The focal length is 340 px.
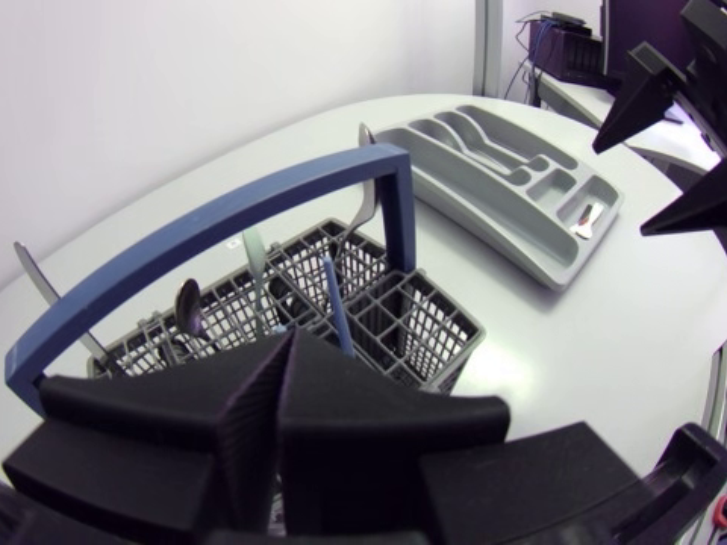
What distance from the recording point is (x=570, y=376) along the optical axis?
11.19 inches

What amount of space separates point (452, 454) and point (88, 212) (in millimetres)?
677

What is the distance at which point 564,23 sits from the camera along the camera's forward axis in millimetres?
848

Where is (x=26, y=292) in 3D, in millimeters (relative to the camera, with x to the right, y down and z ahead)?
(-555, 50, 365)

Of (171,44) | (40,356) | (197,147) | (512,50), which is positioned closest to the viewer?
(40,356)

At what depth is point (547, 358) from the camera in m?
0.301

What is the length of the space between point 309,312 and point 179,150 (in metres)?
0.539

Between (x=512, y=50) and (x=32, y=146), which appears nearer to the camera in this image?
(x=32, y=146)

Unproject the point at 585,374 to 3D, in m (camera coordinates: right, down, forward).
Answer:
(0.225, 0.105, 0.282)

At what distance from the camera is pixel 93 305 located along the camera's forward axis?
0.088 metres

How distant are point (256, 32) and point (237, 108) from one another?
0.166 m

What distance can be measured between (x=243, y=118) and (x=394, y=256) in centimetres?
57.3

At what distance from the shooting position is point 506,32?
1081mm

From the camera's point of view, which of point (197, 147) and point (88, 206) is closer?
point (88, 206)

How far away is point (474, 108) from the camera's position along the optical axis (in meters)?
0.591

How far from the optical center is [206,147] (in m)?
0.598

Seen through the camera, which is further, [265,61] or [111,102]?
[265,61]

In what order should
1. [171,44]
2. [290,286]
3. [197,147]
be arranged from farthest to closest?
1. [197,147]
2. [171,44]
3. [290,286]

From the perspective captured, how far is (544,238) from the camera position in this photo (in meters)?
0.397

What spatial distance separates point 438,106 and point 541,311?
58.5 cm

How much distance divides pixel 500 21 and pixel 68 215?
1.064 metres

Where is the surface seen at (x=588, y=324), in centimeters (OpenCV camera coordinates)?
(25.3, 6.2, 32.1)

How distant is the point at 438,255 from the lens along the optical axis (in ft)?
1.321
